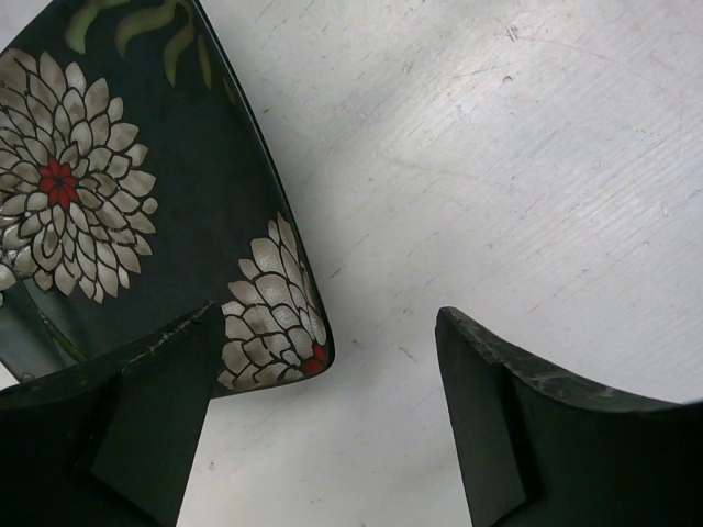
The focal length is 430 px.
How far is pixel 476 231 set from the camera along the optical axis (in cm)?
21.8

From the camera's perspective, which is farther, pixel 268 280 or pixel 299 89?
pixel 299 89

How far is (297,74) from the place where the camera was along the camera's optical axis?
22.4 centimetres

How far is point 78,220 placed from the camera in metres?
0.242

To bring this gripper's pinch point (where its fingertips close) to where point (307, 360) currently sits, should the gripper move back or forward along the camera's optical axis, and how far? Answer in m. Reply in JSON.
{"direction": "forward", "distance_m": 0.040}

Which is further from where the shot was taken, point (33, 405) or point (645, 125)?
point (645, 125)

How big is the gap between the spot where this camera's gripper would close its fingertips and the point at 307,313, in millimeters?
41

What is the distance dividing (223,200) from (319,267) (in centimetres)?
6.6

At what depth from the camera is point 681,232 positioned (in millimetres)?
198

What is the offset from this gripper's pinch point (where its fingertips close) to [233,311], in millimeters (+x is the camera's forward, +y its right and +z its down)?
(67, -50, 5)

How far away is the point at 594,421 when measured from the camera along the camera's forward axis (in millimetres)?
53

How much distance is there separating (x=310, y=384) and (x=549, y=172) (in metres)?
0.173

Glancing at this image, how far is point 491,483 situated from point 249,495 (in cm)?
23.6

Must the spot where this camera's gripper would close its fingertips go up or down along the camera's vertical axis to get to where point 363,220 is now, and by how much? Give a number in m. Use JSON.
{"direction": "up", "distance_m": 0.042}

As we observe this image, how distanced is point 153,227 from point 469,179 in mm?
163

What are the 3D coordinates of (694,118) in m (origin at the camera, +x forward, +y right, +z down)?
(0.188, 0.155, -0.066)

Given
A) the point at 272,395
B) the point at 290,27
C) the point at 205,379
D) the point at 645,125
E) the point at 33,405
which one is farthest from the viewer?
the point at 272,395

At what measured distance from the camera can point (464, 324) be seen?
0.122 m

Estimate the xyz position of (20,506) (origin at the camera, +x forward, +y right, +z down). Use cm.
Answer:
(6.3, -4.8, 3.5)

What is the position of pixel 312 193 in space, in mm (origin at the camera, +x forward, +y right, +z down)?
(234, -17, -40)

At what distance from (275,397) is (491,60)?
21.8cm

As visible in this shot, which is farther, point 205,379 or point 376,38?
point 376,38

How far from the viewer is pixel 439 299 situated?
22.9 cm

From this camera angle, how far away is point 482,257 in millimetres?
220

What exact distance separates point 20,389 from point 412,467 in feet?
0.722

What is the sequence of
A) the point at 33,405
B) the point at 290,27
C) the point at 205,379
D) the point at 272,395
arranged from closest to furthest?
the point at 33,405 → the point at 205,379 → the point at 290,27 → the point at 272,395

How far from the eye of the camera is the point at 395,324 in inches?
9.32
